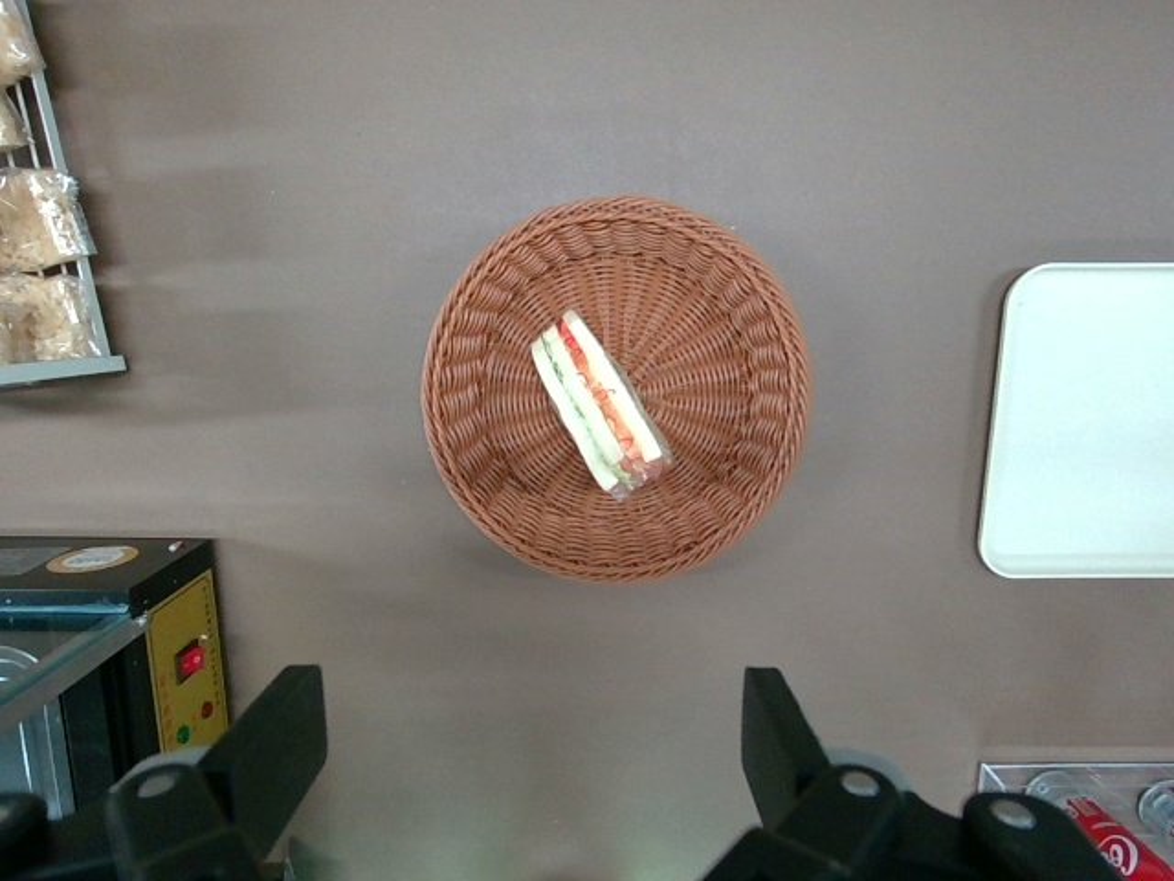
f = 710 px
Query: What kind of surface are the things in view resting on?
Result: A plain, smooth grey-brown surface.
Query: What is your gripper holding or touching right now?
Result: The gripper isn't holding or touching anything; its jaws are open and empty.
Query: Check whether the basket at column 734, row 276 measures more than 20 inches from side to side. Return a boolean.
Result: false
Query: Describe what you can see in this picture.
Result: A wrapped sandwich lies in a round brown woven basket, with a white tray to the right, wrapped items on a rack at the upper left, a black and yellow appliance at the lower left, and a red can in a clear container at the lower right.
